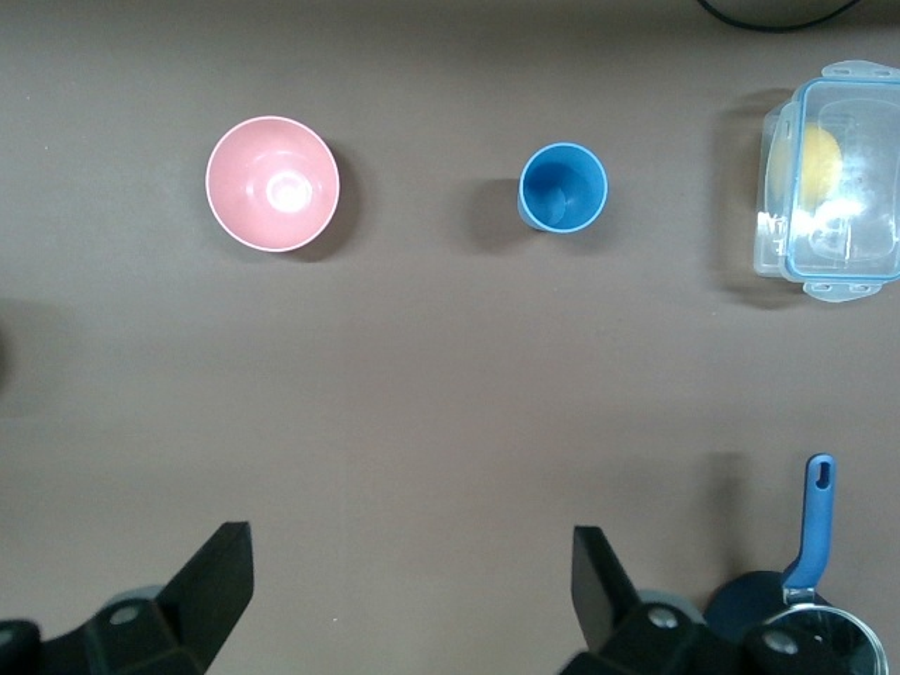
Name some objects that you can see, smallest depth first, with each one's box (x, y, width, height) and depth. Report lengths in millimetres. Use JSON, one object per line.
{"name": "yellow lemon", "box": [769, 124, 73, 87], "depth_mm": 558}
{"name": "clear plastic container", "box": [754, 60, 146, 242], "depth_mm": 564}
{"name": "pink bowl", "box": [205, 117, 134, 135], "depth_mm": 587}
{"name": "blue cup", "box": [518, 142, 90, 91], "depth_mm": 599}

